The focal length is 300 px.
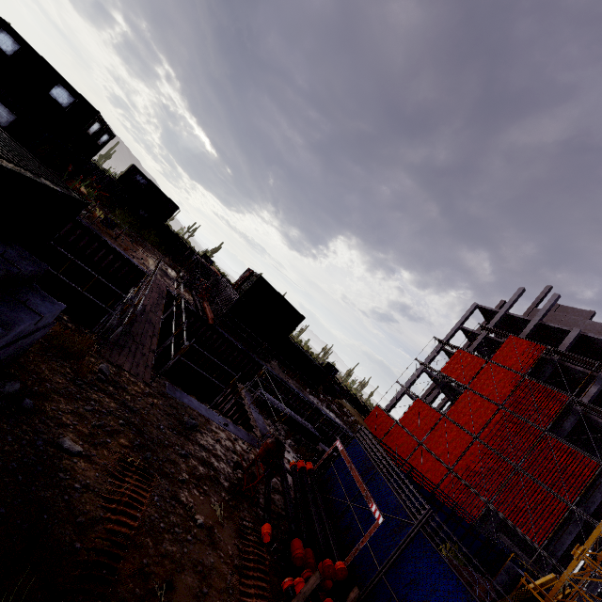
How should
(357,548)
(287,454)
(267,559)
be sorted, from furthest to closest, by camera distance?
(287,454) → (357,548) → (267,559)

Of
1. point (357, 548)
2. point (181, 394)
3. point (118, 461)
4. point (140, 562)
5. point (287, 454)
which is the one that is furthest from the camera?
point (287, 454)

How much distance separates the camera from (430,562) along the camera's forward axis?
17.9 feet

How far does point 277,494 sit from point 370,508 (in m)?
2.58

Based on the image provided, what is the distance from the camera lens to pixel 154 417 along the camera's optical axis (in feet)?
22.0

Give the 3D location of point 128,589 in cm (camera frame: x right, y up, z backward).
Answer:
(-200, -334, -349)

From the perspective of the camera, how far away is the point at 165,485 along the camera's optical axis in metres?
5.26

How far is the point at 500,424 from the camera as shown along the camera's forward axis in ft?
94.9

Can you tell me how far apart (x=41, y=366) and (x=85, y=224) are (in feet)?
49.7

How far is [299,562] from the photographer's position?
19.4 ft

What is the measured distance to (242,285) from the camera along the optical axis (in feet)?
94.2

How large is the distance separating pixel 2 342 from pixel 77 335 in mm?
2967

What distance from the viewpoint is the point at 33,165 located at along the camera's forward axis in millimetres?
5125

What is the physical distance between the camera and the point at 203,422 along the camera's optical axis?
322 inches

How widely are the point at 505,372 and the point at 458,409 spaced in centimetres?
630

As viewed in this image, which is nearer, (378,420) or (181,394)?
(181,394)

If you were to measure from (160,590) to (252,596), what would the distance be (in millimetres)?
1670

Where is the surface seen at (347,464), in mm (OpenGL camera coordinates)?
(1316, -4613, -8508)

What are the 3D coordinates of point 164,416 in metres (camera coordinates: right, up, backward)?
(-3.19, -2.69, -7.02)

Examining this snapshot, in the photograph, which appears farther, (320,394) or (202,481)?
(320,394)

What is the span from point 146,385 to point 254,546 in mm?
4381

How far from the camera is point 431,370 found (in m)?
39.5

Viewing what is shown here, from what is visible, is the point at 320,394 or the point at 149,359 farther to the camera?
the point at 320,394
